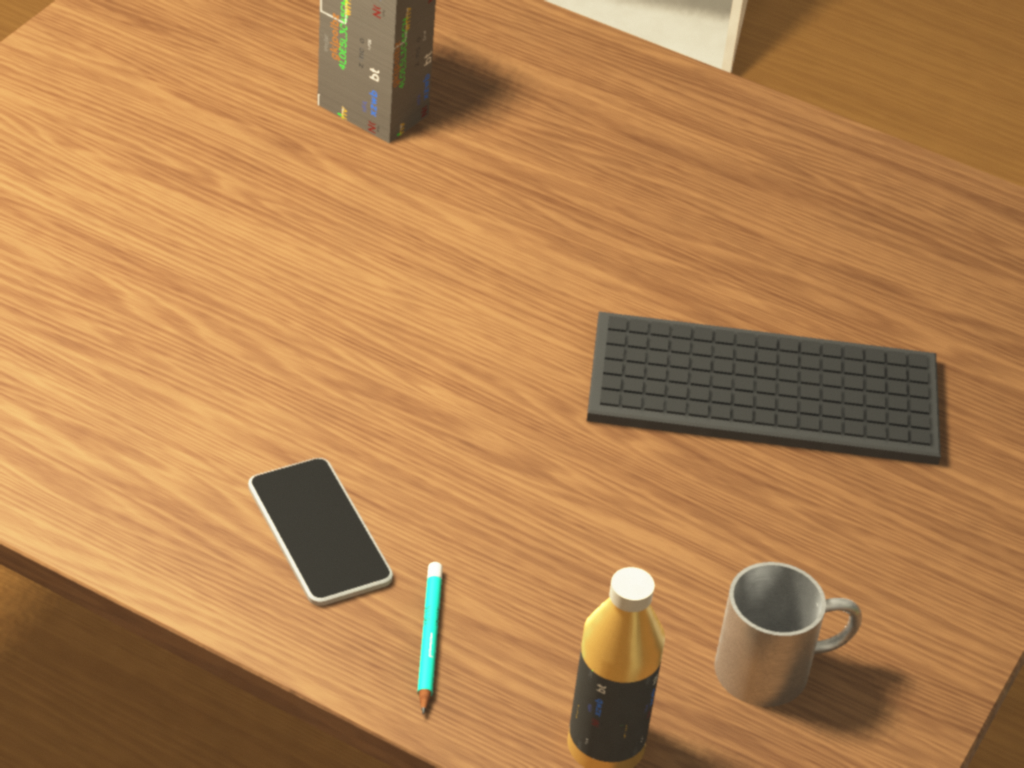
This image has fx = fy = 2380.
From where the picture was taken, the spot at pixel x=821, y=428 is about 6.6 ft away.
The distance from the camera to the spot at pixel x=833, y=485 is 6.6 ft.
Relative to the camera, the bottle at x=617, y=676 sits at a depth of 5.5 ft.
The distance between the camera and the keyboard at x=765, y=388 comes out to 6.7 ft.
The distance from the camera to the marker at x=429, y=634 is 6.0 ft.
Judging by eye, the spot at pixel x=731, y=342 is 6.9 ft from the camera.
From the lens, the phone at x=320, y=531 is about 6.3 ft away.
